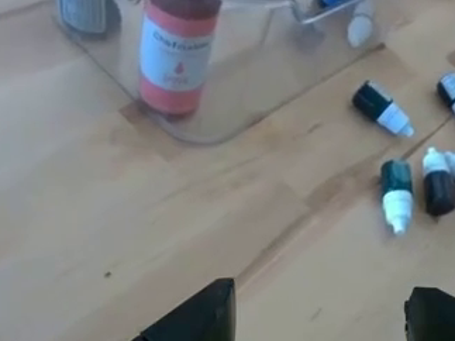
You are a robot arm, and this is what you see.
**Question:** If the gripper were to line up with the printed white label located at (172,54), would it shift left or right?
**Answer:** Confirmed: left.

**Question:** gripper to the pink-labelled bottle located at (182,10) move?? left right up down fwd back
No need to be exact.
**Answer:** I'd say 0.06 m left, 0.08 m up and 0.13 m forward.

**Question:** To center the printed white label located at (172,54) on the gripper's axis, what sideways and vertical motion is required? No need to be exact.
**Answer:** To line the gripper up with the printed white label located at (172,54) in its own frame, it should move 0.07 m left and 0.06 m up.

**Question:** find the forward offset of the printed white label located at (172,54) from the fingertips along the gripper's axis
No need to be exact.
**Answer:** Approx. 0.15 m.

